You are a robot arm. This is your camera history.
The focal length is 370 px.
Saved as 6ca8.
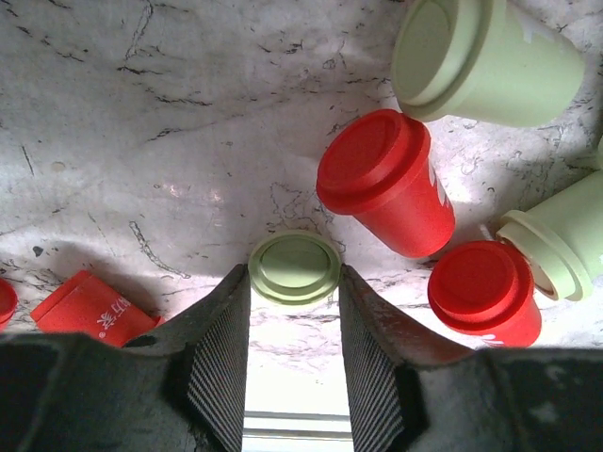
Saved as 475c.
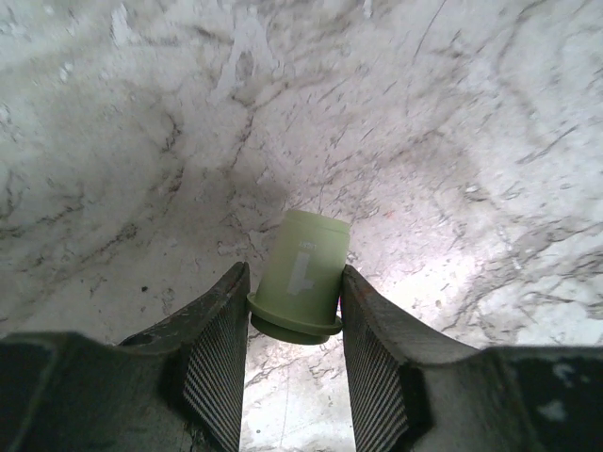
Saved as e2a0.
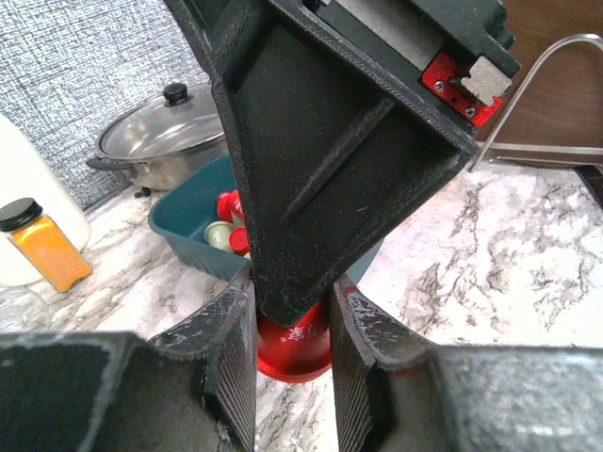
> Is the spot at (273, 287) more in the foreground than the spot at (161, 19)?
yes
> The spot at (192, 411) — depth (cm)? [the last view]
About 5.1 cm.
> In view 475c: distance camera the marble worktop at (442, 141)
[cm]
I'd estimate 18.2 cm.
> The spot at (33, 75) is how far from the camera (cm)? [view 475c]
It's 16.4 cm away.
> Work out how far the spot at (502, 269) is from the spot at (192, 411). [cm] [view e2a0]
Around 34.2 cm, point to point.
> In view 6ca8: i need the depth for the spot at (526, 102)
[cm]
9.5 cm, roughly.
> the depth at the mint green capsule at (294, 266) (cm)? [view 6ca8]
About 14.5 cm.
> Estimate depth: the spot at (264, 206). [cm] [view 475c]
About 17.8 cm.
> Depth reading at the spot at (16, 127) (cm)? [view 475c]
Estimated at 16.6 cm.
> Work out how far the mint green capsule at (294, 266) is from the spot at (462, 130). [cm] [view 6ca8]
It comes to 7.8 cm.
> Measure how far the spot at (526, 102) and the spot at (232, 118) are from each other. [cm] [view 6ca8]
About 8.5 cm.
